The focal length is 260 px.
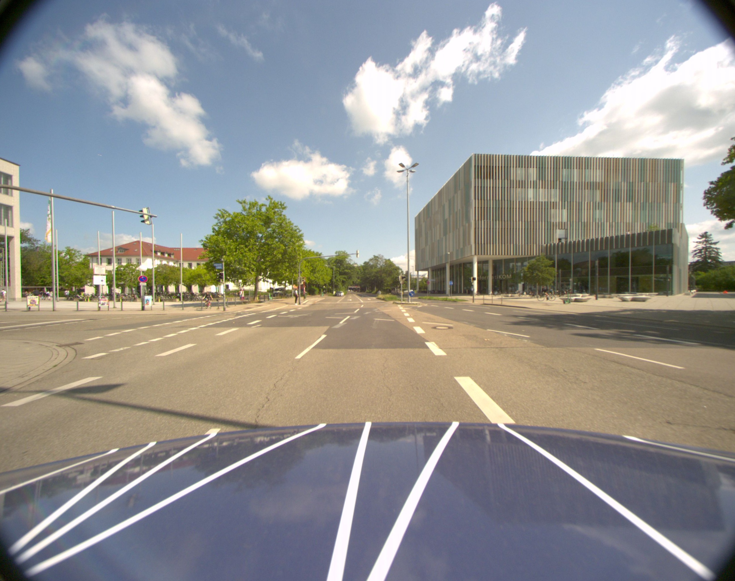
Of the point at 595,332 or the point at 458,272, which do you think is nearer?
the point at 595,332

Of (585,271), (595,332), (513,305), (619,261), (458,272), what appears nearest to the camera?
(595,332)

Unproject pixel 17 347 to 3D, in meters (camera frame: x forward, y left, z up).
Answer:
(8.61, 11.74, -1.80)

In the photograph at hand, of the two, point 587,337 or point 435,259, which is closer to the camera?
point 587,337

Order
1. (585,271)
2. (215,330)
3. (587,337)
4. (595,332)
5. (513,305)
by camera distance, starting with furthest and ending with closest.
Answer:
(585,271), (513,305), (215,330), (595,332), (587,337)

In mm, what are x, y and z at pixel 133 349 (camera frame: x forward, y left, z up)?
(8048, 7346, -1730)

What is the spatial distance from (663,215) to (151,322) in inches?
3324

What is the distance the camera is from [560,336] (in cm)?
851

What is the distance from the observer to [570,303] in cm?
2356

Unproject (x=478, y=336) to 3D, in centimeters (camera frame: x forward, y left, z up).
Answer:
(840, -357, -138)

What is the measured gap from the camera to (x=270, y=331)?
34.4 ft

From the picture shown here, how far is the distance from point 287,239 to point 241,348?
22.6 meters

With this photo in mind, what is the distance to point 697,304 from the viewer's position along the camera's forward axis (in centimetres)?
1915

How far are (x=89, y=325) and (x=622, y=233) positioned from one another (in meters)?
78.3

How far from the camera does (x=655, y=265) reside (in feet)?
131

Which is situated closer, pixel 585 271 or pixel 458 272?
pixel 585 271

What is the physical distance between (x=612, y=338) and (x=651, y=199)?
70.6m

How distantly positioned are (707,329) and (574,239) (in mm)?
46278

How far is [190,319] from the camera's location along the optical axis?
15.6m

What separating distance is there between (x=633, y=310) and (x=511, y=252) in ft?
121

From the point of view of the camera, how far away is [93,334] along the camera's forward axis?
10678mm

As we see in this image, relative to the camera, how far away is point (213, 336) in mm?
9735

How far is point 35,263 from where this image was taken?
198ft
